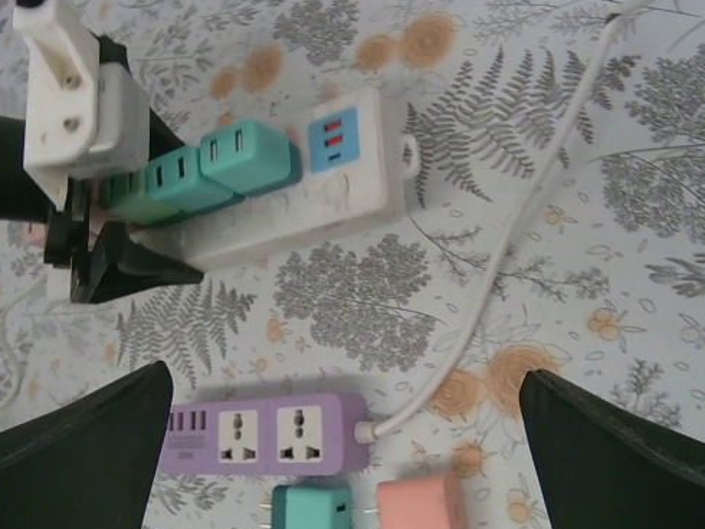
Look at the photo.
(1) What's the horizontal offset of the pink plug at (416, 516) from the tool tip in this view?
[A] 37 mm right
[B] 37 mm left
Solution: A
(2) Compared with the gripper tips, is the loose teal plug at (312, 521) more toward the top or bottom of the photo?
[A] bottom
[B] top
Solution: A
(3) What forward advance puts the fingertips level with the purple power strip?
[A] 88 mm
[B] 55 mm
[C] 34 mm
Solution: A
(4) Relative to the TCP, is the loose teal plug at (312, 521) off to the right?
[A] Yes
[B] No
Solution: B
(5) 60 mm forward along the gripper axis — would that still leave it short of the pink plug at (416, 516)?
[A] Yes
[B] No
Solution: B
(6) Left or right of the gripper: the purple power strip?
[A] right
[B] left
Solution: B
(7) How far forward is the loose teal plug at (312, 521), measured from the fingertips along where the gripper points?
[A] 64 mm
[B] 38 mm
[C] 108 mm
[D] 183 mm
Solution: B
